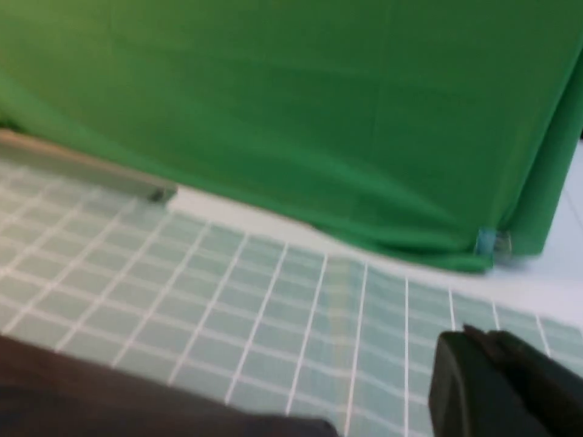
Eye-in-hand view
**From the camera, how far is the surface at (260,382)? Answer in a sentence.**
From the lens, the surface at (260,382) is about 455 mm away.

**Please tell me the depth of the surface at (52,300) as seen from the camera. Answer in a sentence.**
The picture puts the surface at (52,300) at a depth of 491 mm.

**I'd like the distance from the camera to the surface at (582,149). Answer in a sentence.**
The range from the camera to the surface at (582,149) is 1217 mm.

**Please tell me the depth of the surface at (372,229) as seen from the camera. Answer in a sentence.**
The distance from the camera to the surface at (372,229) is 688 mm.

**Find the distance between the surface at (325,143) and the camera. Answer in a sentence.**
The z-distance from the camera to the surface at (325,143) is 667 mm.

